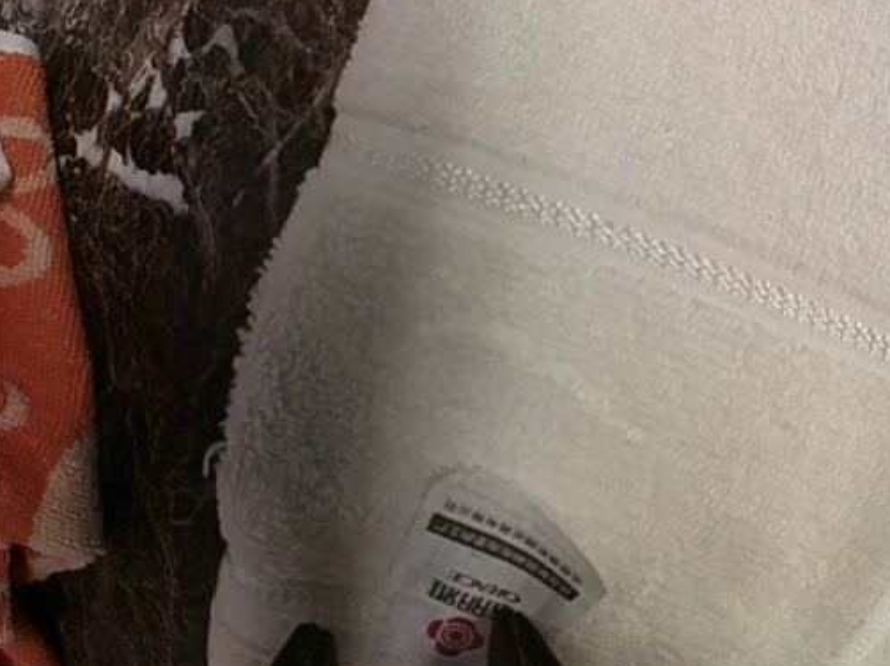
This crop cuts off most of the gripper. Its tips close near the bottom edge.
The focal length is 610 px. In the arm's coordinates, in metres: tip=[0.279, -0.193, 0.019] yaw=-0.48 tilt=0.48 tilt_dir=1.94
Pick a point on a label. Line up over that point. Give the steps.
Label: at (483, 551)
Going straight down, the gripper lands at: (416, 644)
Offset right in the picture ≈ 0.012 m
Offset up in the picture ≈ 0.021 m
Picture right, in the arm's axes = (cos(yaw), sin(yaw)) = (cos(-0.48), sin(-0.48)) = (0.887, -0.462)
Picture up, in the arm's axes = (-sin(yaw), cos(yaw)) = (0.462, 0.887)
Move = offset right × picture right + offset up × picture up = 0.012 × (0.887, -0.462) + 0.021 × (0.462, 0.887) = (0.020, 0.013) m
Target = tip + move = (0.279, -0.193) + (0.020, 0.013) = (0.299, -0.180) m
Length of the move = √(0.020² + 0.013²) = 0.024 m
Lined up before moving (within 0.02 m)? 0.024 ≥ 0.02, so no
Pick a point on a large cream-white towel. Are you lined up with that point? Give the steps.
Large cream-white towel: at (630, 250)
Going straight down, the gripper lands at: (416, 644)
Offset right in the picture ≈ 0.032 m
Offset up in the picture ≈ 0.065 m
Picture right, in the arm's axes = (cos(yaw), sin(yaw)) = (cos(-0.48), sin(-0.48)) = (0.887, -0.462)
Picture up, in the arm's axes = (-sin(yaw), cos(yaw)) = (0.462, 0.887)
Move = offset right × picture right + offset up × picture up = 0.032 × (0.887, -0.462) + 0.065 × (0.462, 0.887) = (0.058, 0.043) m
Target = tip + move = (0.279, -0.193) + (0.058, 0.043) = (0.337, -0.150) m
Length of the move = √(0.058² + 0.043²) = 0.072 m
Lined up (within 0.02 m)? 0.072 ≥ 0.02, so no
